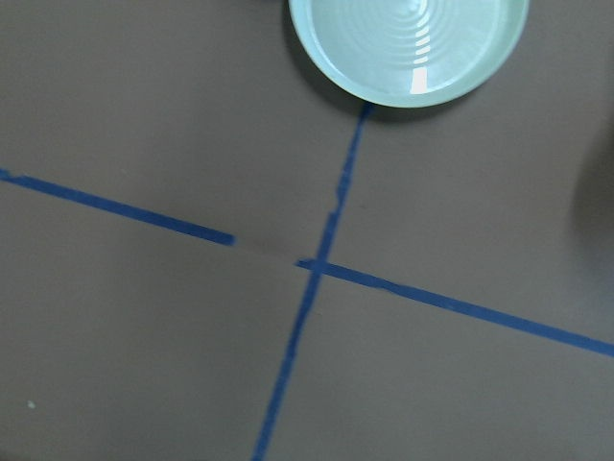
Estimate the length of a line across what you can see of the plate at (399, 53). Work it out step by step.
Actual size: about 16.2 cm
Opposite edges: (308, 53), (509, 53)
Size in the image = 509 - 308 = 201 px
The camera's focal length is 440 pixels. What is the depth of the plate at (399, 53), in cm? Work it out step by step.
Depth = focal length * actual size / size in the image = 440 * 16.2 / 201 = 35.5 cm
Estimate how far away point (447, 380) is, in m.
0.360
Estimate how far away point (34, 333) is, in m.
0.364
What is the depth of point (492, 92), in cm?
36.2
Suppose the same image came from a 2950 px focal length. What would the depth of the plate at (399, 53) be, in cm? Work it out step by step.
Depth = focal length * actual size / size in the image = 2950 * 16.2 / 201 = 237.8 cm
